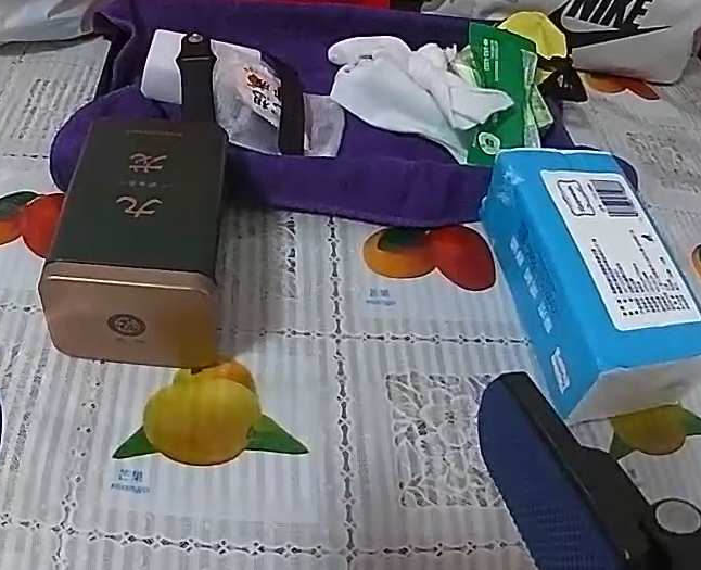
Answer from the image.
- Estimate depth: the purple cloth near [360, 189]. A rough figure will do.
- The distance from the camera to the purple cloth near [360, 189] is 39 cm.
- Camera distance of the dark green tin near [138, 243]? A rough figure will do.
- The distance between the lens and the dark green tin near [138, 243] is 29 cm.
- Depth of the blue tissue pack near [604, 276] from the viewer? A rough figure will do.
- The camera is separated from the blue tissue pack near [604, 276] by 33 cm.
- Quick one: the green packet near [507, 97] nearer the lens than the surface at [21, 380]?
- nope
